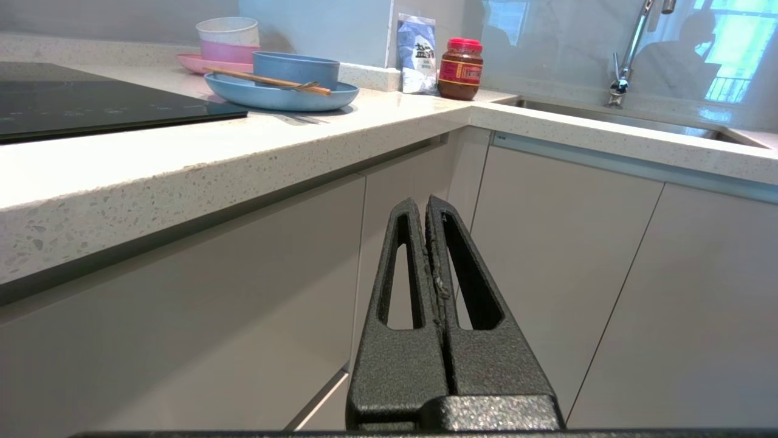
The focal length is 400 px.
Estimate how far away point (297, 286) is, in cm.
48.4
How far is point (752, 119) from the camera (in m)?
1.067
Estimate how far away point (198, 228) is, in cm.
34.5
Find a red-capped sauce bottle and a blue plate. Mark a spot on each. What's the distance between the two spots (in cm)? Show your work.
Red-capped sauce bottle: at (457, 79), depth ≈ 83.4 cm
Blue plate: at (239, 90), depth ≈ 46.8 cm
Gap in the image plane ≈ 35.9 cm
Depth gap = 83.4 - 46.8 = 36.6 cm
Straight-line distance = √(gap in the image plane² + depth gap²) = √(35.9² + 36.6²) = 51.3 cm
